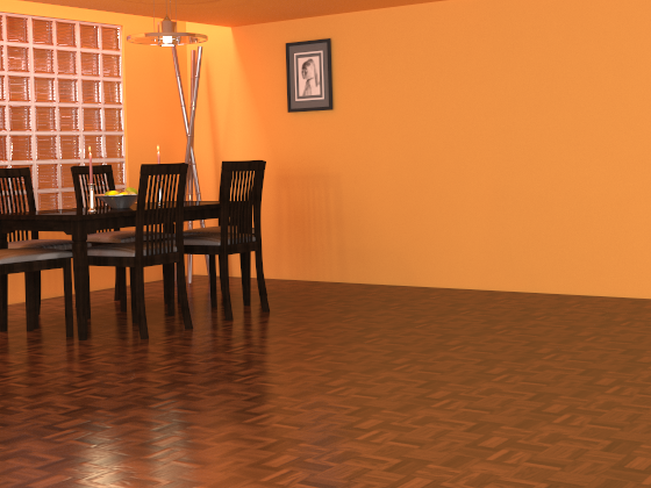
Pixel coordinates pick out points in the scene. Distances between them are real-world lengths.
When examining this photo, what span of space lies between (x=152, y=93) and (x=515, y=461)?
4.89 m

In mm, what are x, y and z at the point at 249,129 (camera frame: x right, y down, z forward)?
(-516, -778, 6989)

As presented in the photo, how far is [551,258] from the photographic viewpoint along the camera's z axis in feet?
18.9

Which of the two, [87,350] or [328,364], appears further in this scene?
[87,350]

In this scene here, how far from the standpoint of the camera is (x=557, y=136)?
566 cm

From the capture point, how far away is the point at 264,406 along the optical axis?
11.3ft

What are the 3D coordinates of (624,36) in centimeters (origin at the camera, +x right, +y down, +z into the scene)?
(160, -111, 537)

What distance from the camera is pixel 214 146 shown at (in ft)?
23.6

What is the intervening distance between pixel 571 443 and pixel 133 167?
15.2ft

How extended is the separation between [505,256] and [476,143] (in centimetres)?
68

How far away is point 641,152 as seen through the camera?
539 cm

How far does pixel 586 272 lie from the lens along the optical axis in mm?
5638

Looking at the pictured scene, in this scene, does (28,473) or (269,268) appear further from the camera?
(269,268)

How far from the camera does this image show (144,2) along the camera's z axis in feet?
19.1

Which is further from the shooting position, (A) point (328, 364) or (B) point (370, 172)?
(B) point (370, 172)

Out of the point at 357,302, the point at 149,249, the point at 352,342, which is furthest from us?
the point at 357,302

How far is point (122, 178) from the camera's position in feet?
22.5

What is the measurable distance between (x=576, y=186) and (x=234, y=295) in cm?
210

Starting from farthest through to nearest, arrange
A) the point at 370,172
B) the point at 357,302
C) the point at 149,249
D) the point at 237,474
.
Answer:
the point at 370,172 → the point at 357,302 → the point at 149,249 → the point at 237,474

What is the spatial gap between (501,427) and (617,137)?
2.85 metres

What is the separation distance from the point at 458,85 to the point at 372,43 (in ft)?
2.20

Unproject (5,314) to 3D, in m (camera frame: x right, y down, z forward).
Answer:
(-1.56, 0.34, 5.17)

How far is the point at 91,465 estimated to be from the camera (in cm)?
286
